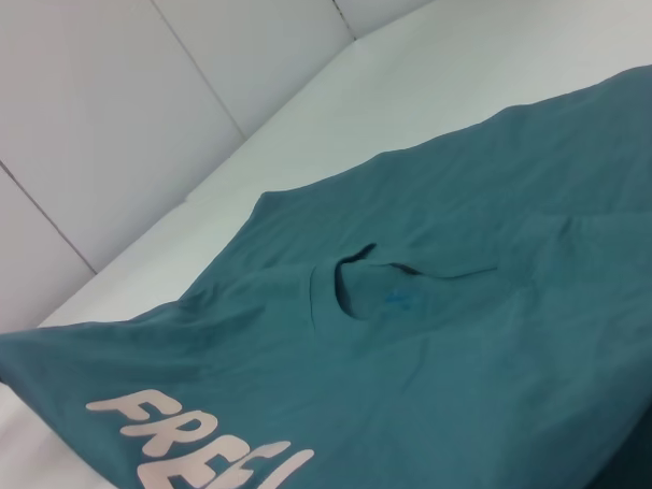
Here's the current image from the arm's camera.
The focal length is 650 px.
**Question:** Do you think point [605, 209] or point [211, 15] is closer to the camera?
**Answer:** point [605, 209]

**Question:** Do you think point [124, 236] or point [329, 76] is closer to the camera?
**Answer:** point [124, 236]

**Question:** Do you think point [380, 184] or point [172, 148] is closer to the camera?
**Answer:** point [380, 184]

**Question:** Estimate the distance between the camera and point [322, 105]. In mm, please. Digits only.
**Answer:** 1085

**Question:** Point [329, 76] and point [211, 15]: distance in mm? Digits only.
**Answer:** 244

**Question:** Can you measure point [124, 236] to point [605, 209] in mm? Digits only.
**Answer:** 846

**Question:** Judging from the image, how far is point [380, 184] from point [172, 148] in mm? Digits only.
**Answer:** 613

